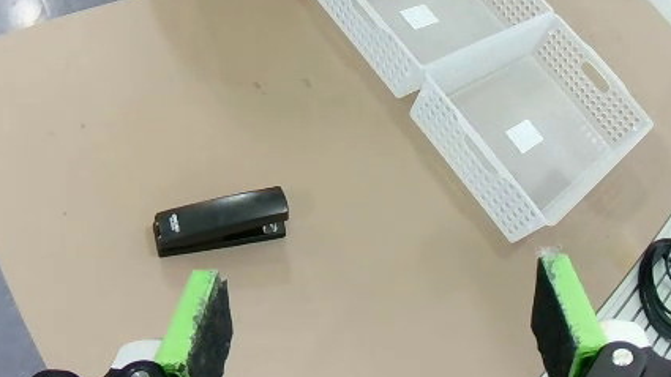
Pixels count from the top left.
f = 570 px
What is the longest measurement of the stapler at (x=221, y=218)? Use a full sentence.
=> The true length of the stapler at (x=221, y=218), not its pixel size, is 11.6 cm.
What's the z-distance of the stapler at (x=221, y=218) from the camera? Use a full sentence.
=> The range from the camera to the stapler at (x=221, y=218) is 46.6 cm.
